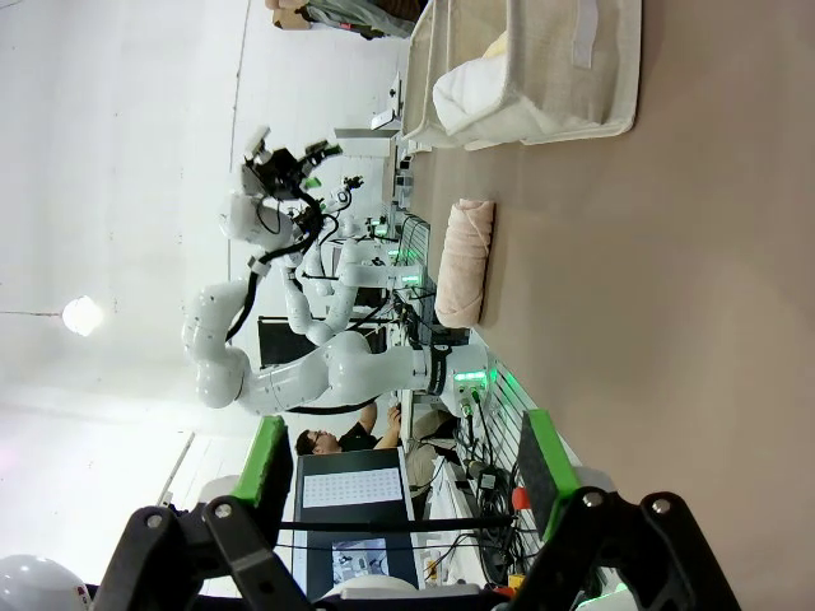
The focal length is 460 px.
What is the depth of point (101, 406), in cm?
384.4
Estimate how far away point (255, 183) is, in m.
0.887
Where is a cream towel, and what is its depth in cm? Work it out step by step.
Pixel: (460, 293)
Edge pixels: (454, 327), (472, 201)
Span in the image = sqrt((472 - 454)^2 + (327 - 201)^2) = 127 px
Physical span ≈ 21.1 cm
Distance from the camera = focal length * physical span / span in the image = 460 * 21.1 / 127 = 76.4 cm
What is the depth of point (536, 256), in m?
0.570
